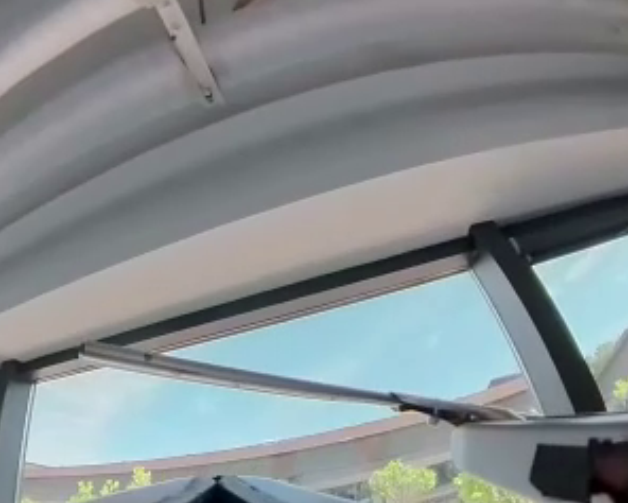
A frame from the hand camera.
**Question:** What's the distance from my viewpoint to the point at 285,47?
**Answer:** 0.642 metres

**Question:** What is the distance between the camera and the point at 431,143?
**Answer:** 0.721 metres

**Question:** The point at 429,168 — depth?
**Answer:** 0.706 metres

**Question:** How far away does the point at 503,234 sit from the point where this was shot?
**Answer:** 0.869 metres

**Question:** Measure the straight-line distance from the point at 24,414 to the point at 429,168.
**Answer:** 1.422 metres

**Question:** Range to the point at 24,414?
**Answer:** 0.705 metres

